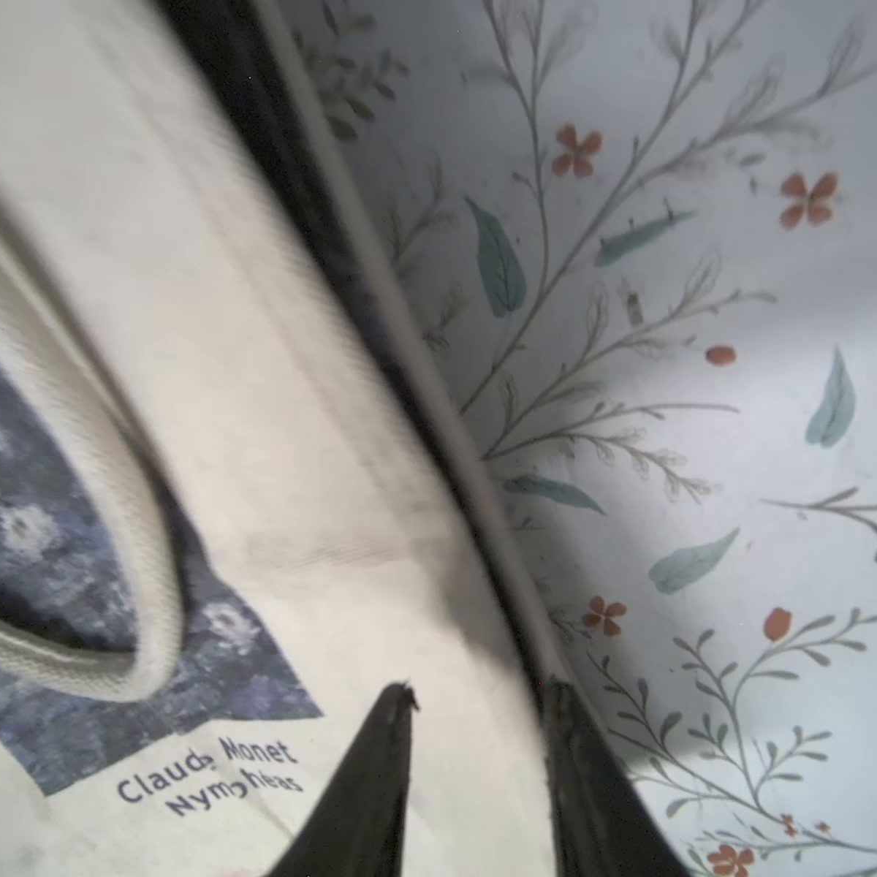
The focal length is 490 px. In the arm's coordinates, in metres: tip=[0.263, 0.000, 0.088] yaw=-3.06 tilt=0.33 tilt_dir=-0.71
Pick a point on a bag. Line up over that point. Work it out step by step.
Bag: at (136, 537)
Going straight down, the gripper lands at: (539, 534)
Offset right in the image ≈ -0.096 m
Offset up in the image ≈ 0.017 m
Image right, in the arm's axes = (cos(yaw), sin(yaw)) = (cos(-3.06), sin(-3.06)) = (-0.997, -0.082)
Image up, in the arm's axes = (-sin(yaw), cos(yaw)) = (0.082, -0.997)
Move = offset right * image right + offset up * image up = -0.096 * (-0.997, -0.082) + 0.017 * (0.082, -0.997) = (0.097, -0.009) m
Target = tip + move = (0.263, 0.000) + (0.097, -0.009) = (0.360, -0.009) m
Distance to move = sqrt(0.097^2 + (-0.009)^2) = 0.097 m
Already lined up (within 0.02 m)? 0.097 >= 0.02, so no
